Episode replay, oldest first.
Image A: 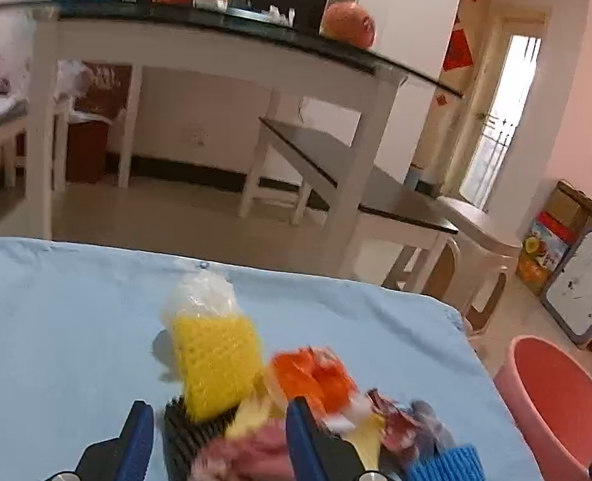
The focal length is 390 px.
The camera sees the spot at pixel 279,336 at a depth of 31.7cm.
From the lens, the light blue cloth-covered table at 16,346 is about 21.0cm away.
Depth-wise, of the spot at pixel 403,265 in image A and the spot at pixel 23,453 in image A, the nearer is the spot at pixel 23,453 in image A.
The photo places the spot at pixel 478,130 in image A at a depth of 313.0cm.
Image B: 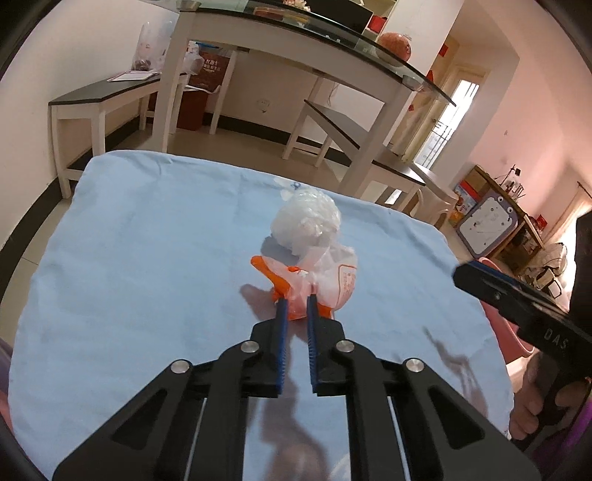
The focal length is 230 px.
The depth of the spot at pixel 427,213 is 92.9cm.
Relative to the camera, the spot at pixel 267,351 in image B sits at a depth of 8.0cm.
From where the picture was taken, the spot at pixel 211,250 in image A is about 139.3cm away.
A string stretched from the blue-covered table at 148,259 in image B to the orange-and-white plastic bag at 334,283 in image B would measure 13.2cm.
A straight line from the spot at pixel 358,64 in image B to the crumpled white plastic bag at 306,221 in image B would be 52.1cm long.
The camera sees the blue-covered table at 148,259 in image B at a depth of 13.9cm.
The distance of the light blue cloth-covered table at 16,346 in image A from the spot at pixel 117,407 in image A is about 9.0cm.
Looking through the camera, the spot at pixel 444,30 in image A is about 173.6cm away.
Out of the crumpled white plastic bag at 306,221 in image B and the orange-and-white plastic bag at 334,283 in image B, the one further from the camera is the crumpled white plastic bag.
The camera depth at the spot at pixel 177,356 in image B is 10.8cm.
